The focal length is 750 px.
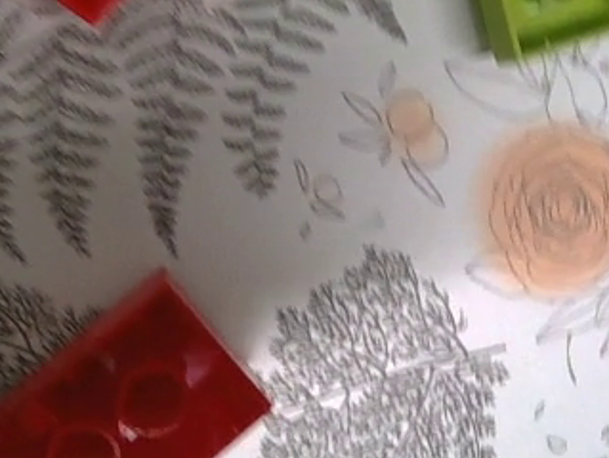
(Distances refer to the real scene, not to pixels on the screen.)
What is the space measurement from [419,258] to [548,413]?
1.97 inches

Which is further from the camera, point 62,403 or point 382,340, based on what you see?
point 382,340

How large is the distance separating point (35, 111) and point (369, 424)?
99 mm

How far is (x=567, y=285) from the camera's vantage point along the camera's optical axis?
0.582 ft

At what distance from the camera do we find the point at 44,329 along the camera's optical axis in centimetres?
15.2

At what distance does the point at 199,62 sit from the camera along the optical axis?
0.152 meters

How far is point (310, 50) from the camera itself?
0.513 feet

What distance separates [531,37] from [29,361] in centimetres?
12.5

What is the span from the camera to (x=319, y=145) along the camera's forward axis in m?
0.160

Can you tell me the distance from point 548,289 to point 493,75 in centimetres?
5.1

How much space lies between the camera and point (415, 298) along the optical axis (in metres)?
0.169

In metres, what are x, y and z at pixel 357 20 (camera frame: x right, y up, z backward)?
(0.011, 0.045, -0.158)

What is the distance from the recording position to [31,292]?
150mm

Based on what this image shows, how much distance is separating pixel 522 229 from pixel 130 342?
0.092m

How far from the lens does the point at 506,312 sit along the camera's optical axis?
17.5 cm

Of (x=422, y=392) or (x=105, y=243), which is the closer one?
(x=105, y=243)

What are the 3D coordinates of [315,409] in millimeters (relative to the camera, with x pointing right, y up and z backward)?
(2, -39, -167)

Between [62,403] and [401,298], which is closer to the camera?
[62,403]

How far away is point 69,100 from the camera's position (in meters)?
0.147

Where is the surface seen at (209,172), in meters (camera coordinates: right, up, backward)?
(-0.020, 0.012, -0.155)

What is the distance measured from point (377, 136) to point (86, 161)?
2.43 inches
